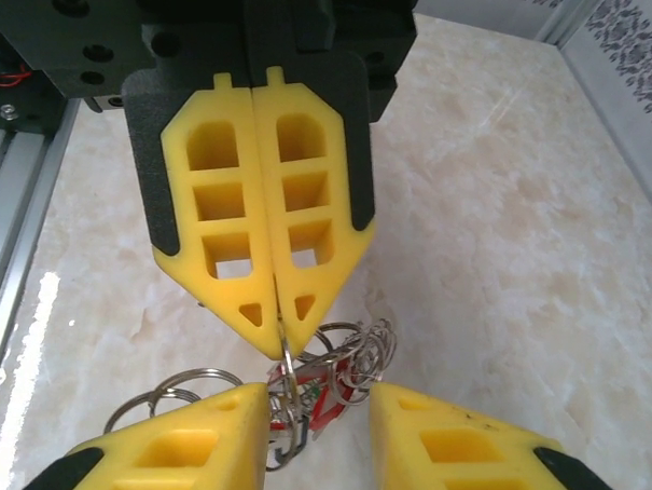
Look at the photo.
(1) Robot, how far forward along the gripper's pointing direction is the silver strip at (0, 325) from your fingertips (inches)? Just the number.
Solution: 6.6
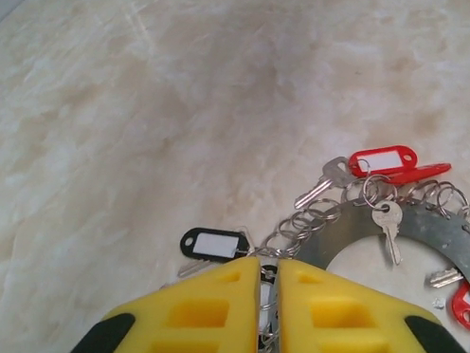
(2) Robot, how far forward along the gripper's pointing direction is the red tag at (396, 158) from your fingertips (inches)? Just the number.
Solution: 6.5
